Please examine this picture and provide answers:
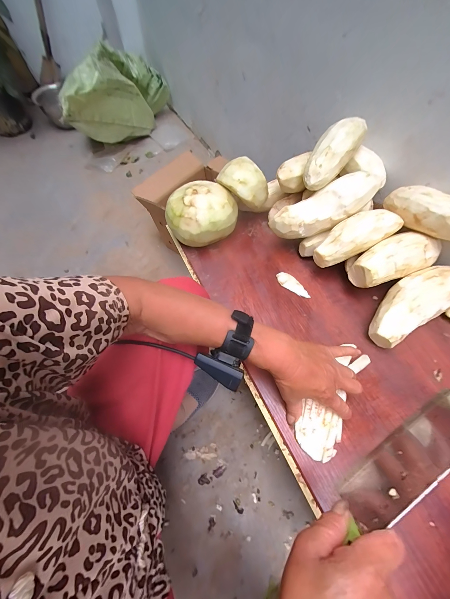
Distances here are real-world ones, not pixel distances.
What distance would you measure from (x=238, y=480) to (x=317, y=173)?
66.4cm

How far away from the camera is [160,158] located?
114.6 cm

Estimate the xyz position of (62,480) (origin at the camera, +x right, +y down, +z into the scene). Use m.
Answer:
(-0.143, 0.160, 0.209)

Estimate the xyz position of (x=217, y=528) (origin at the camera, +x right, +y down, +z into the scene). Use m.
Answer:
(-0.017, 0.498, 0.517)

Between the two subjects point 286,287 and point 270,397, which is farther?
point 286,287

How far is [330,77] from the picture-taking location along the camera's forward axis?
1.523 ft

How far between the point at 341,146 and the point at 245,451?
0.67 metres

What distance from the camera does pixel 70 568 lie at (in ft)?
0.63

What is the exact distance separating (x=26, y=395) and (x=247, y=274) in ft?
1.25

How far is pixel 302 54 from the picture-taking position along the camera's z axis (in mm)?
466

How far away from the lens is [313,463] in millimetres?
338

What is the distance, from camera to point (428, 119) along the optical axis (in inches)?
14.76

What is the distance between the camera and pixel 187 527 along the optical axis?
1.705 ft

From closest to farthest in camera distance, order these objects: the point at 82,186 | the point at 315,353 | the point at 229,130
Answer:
the point at 315,353 → the point at 229,130 → the point at 82,186

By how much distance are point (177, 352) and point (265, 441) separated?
0.41 m

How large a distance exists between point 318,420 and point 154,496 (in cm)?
26.1

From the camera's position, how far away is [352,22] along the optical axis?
391mm

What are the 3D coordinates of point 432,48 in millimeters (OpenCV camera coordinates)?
(293, -356, 337)

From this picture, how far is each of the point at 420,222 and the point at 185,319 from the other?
408mm

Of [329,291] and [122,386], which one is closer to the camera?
[122,386]

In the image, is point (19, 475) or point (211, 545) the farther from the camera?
point (211, 545)

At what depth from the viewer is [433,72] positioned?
34.8 centimetres

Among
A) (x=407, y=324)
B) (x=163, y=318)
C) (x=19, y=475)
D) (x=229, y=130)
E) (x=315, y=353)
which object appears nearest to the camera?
(x=19, y=475)
